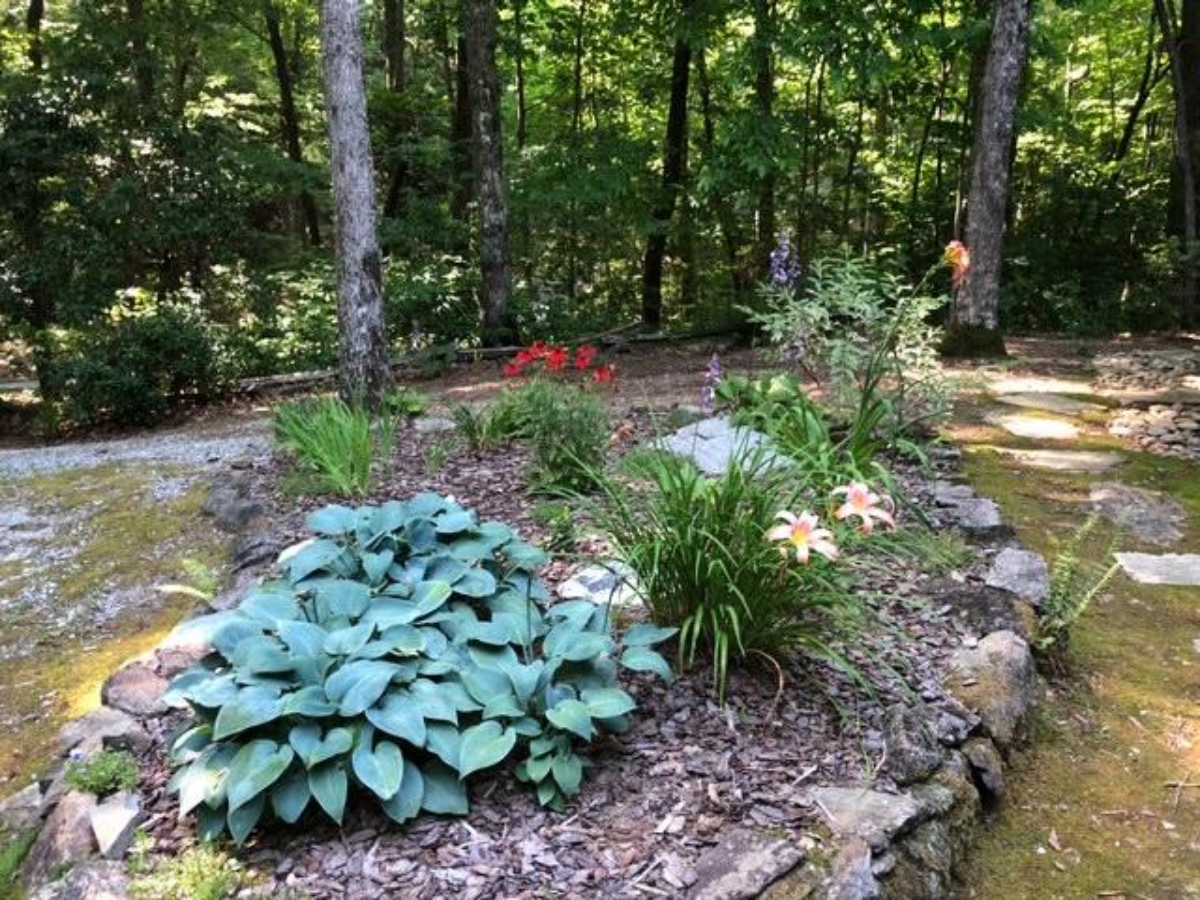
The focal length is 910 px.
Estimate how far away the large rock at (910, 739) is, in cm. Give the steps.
Edges: (902, 704), (902, 786)
Real size ≈ 17.6 cm
Size in the image = 786 - 704 = 82 px
Distance from the camera = focal length * real size / size in the image = 910 * 17.6 / 82 = 195.3 cm
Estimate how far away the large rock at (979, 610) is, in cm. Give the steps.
Edges: (935, 594), (1036, 626)
Real size ≈ 30.0 cm
Size in the image = sqrt((1036 - 935)^2 + (626 - 594)^2) = 106 px
Distance from the camera = focal length * real size / size in the image = 910 * 30.0 / 106 = 257.5 cm
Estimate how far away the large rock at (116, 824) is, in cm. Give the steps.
Edges: (118, 792), (118, 858)
Real size ≈ 13.0 cm
Size in the image = 858 - 792 = 66 px
Distance from the camera = focal length * real size / size in the image = 910 * 13.0 / 66 = 179.2 cm
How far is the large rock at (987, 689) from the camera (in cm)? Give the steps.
Edges: (954, 654), (1019, 734)
Real size ≈ 25.8 cm
Size in the image = sqrt((1019 - 954)^2 + (734 - 654)^2) = 103 px
Distance from the camera = focal length * real size / size in the image = 910 * 25.8 / 103 = 227.9 cm
